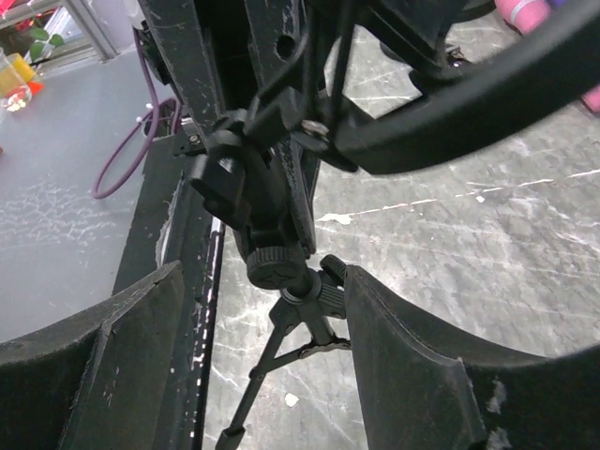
1. what is the distance from camera to the surface at <128, 27> minus the distance to the surface at <163, 47>
Tell me briefly.
Estimated 602 millimeters.
2. is the camera less than 400 millimeters away from the surface at <253, 77>
Yes
3. Using depth, how far is the surface at <262, 417> from the surface at <406, 338>? Answer in a sentence.
My estimate is 270 millimeters.
4. Are the camera and the surface at <112, 128> less than 500 millimeters apart?
No
